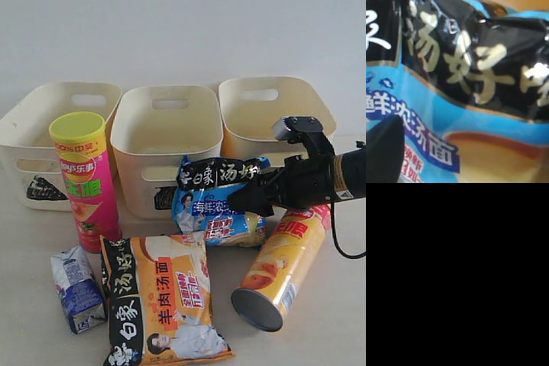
Input: What would it take, sideways and vertically, for the arm to point at the blue packet @ <467, 83> (centimetres)? Use a full sentence.
Output: The in-plane displacement between the gripper axis and the blue packet @ <467, 83> amounts to 0.7 centimeters to the left and 3.0 centimeters up.
